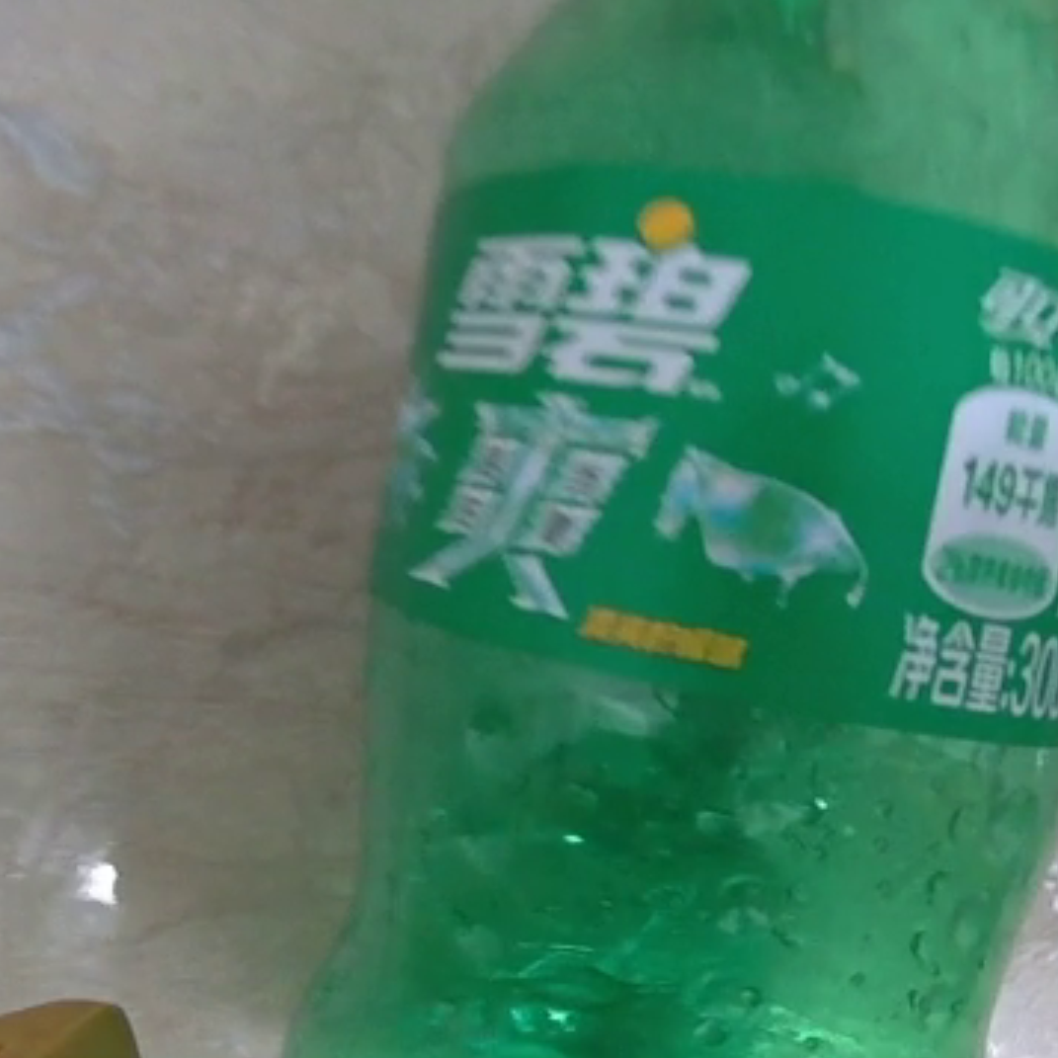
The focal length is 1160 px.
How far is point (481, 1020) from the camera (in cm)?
8.0
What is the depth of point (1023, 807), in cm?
8.1
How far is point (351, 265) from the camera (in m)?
0.124
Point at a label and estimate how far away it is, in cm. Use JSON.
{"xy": [801, 448], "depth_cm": 7.0}
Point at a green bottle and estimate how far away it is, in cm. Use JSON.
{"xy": [807, 300], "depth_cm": 7.0}
